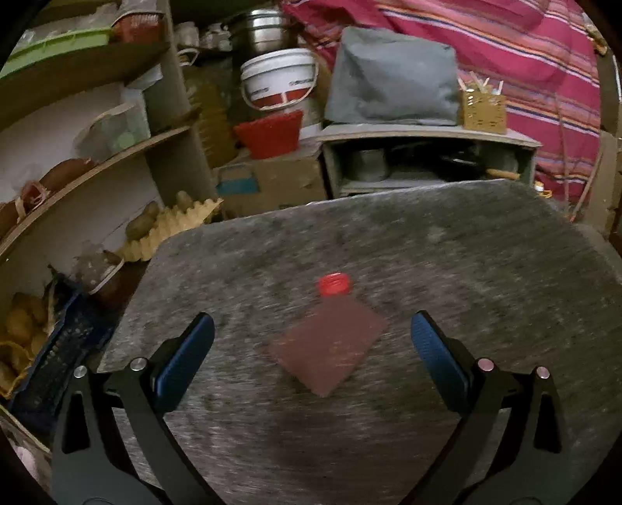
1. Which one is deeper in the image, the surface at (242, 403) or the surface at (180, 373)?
surface at (242, 403)
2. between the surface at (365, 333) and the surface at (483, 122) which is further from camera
surface at (483, 122)
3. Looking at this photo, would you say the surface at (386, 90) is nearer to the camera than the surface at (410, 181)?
yes
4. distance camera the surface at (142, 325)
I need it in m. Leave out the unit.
0.24
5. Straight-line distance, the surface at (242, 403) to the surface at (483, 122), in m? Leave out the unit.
0.88
